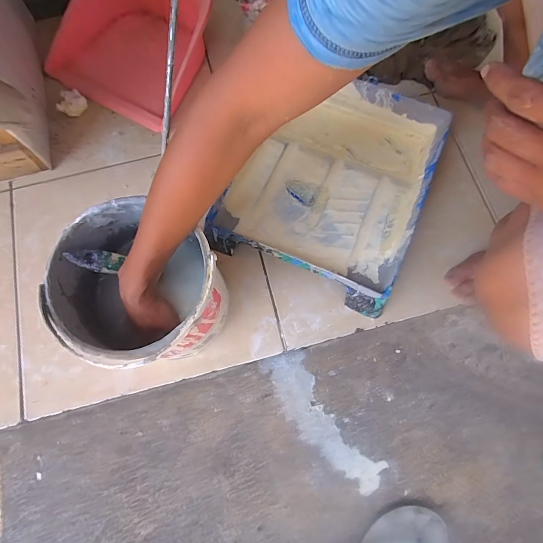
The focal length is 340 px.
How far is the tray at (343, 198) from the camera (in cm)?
56.8
